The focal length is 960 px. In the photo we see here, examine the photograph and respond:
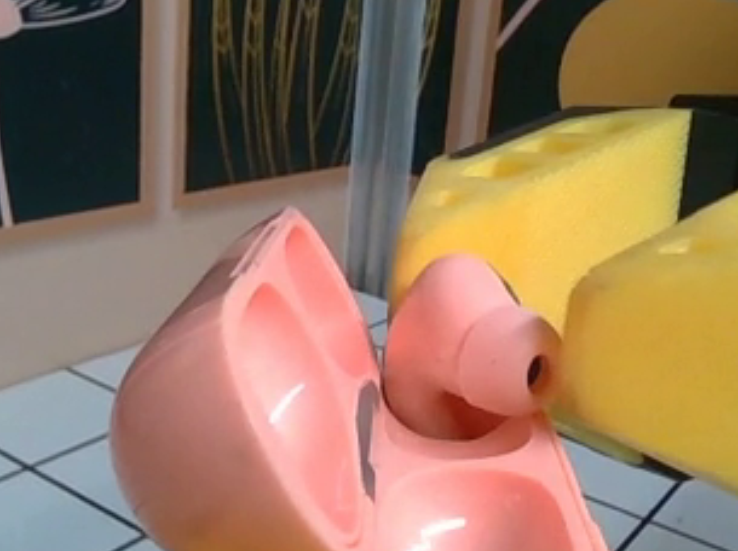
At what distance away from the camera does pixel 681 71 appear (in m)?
0.749

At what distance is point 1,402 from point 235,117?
0.283 metres

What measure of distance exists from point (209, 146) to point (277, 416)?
704mm

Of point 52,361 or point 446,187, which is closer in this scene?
point 446,187

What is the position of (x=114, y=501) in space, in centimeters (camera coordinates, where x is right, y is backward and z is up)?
(-13.9, -53.5, -12.4)

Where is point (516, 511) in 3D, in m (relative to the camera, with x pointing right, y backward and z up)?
(0.013, -0.082, -0.020)

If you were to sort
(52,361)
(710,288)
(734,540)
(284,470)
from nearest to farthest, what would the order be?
1. (284,470)
2. (710,288)
3. (734,540)
4. (52,361)

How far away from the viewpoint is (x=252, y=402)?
0.067 m

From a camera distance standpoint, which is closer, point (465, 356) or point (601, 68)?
point (465, 356)

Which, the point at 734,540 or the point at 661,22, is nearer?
the point at 734,540

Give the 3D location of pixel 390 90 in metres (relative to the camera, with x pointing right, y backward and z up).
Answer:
(0.022, -0.891, 0.171)

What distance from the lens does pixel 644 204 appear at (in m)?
0.142

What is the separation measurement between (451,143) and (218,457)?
2.749ft

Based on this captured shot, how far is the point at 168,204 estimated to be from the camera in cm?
73.7

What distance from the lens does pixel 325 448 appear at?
0.078 metres

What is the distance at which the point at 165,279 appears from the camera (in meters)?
0.756

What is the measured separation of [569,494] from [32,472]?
0.531 meters

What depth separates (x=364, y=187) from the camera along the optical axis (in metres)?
0.919

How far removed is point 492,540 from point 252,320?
27 mm

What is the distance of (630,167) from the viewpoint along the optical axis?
13.8 centimetres

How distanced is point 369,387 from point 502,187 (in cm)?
4.0

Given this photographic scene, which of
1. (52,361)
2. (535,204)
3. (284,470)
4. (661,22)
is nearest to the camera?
(284,470)

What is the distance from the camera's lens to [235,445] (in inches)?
2.59
